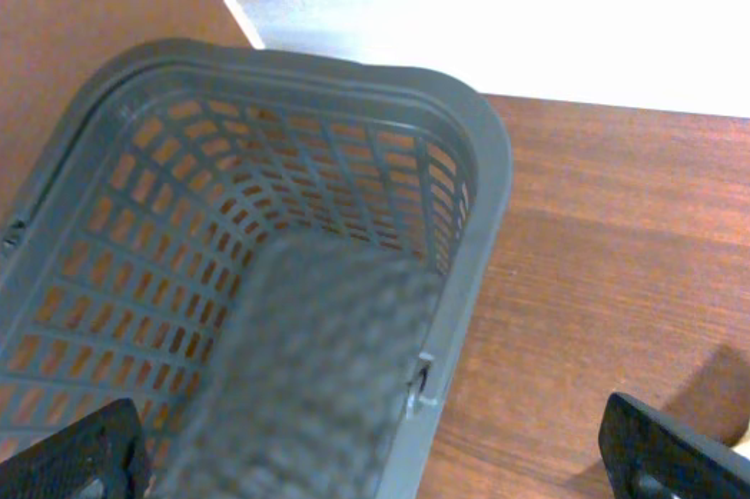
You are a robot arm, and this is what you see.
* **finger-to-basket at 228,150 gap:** 0.367 m.
